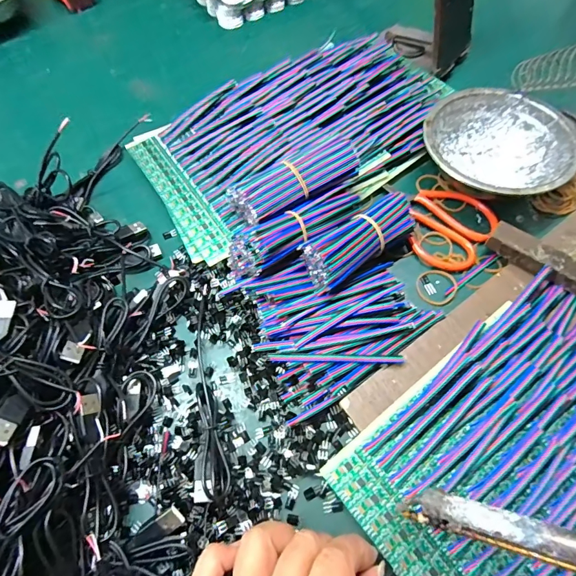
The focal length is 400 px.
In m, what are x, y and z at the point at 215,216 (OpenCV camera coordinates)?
(-0.064, -0.063, 0.355)

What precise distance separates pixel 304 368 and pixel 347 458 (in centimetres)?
6.5

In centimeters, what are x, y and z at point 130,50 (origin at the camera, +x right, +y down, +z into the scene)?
(-18.8, -28.3, 48.2)

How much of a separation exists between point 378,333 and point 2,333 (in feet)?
0.827

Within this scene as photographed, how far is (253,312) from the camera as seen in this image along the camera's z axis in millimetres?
315

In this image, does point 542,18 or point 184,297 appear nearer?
point 184,297

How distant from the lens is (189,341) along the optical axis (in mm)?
314

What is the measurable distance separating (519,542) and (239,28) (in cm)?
57.9

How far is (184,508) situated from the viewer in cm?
25.4

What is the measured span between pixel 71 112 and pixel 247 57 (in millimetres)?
210

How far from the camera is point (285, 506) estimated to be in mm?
260

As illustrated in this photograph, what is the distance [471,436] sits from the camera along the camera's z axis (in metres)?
0.268

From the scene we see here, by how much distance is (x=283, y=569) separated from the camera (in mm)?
207

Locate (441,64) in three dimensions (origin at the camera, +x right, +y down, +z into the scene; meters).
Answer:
(0.165, -0.241, 0.436)

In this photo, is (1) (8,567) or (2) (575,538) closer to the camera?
(2) (575,538)

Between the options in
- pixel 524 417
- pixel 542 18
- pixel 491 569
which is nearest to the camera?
pixel 491 569

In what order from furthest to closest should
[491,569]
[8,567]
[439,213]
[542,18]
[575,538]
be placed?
[542,18] > [439,213] > [491,569] > [8,567] > [575,538]

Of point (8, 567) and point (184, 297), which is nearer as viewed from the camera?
point (8, 567)

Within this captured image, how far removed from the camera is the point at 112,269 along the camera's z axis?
0.340 m

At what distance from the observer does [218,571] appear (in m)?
0.215

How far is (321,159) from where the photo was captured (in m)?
0.337

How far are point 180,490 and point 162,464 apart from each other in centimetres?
2.0

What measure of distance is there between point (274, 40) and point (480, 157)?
29.3cm
